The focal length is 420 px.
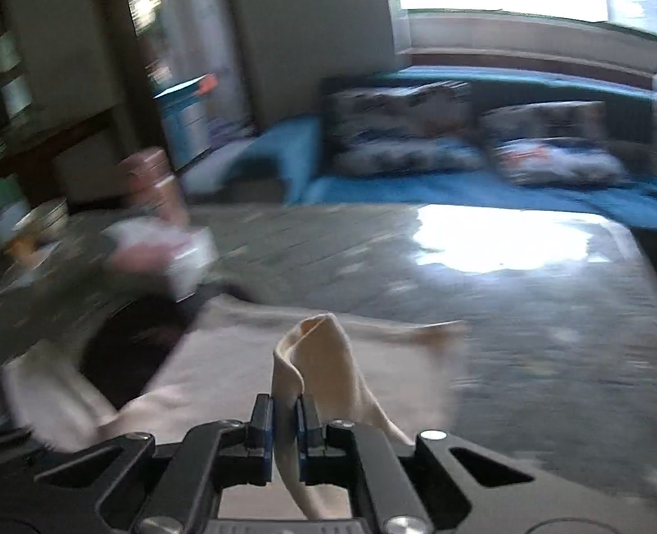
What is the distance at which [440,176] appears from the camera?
5.245 feet

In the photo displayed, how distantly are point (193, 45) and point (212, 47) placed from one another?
200 mm

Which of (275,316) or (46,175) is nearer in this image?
(275,316)

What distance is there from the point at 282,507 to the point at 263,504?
0.015 m

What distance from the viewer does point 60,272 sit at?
2.100ft

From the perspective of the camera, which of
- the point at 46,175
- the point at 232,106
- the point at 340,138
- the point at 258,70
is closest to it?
the point at 340,138

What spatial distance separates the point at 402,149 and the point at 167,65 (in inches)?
117.80

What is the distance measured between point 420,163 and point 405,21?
3.999ft

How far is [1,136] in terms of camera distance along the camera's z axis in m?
2.190

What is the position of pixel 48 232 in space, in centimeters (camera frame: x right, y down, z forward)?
(-61.4, -9.0, 77.7)

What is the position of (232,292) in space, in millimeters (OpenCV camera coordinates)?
(-119, 32, 515)

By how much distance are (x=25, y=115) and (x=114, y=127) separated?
0.786 m

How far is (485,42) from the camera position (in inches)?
83.65

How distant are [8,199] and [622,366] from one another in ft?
14.745

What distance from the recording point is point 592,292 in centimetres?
42.9

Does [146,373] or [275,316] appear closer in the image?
[146,373]

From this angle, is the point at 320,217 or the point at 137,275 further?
the point at 320,217

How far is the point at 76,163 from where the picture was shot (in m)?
2.350

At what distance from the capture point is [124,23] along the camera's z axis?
6.507 feet

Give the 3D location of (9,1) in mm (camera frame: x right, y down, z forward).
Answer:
(-2088, -1928, 1811)

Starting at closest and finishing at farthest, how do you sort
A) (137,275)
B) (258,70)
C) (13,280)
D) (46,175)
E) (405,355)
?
(405,355) → (137,275) → (13,280) → (258,70) → (46,175)

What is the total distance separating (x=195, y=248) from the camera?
55.1cm

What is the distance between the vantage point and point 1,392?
0.390 meters
